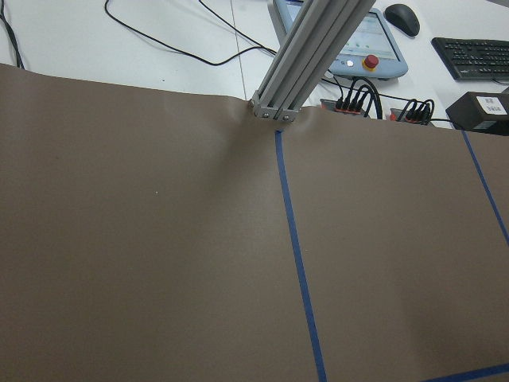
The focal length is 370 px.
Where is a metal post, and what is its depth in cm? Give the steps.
Pixel: (306, 56)
Edge pixels: (285, 37), (328, 67)
Size in the image = √((328 − 285)² + (67 − 37)²) = 52 px
True size ≈ 6.7 cm
Distance from the camera = focal length × true size ÷ size in the image = 370 × 6.7 ÷ 52 = 47.7 cm
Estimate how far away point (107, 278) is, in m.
0.377
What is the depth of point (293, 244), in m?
0.468
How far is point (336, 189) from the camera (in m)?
0.532
